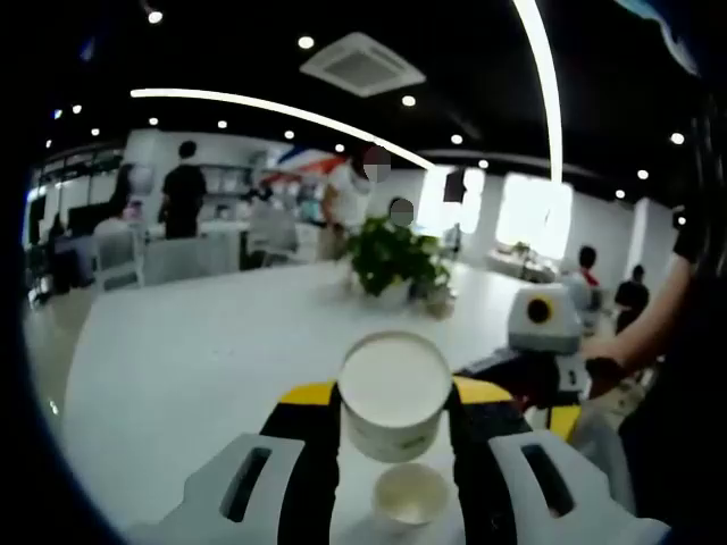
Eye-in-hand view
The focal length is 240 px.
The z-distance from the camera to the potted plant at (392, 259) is 75 cm.
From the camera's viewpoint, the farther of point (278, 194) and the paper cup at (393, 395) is point (278, 194).
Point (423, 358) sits 11 cm from the camera.
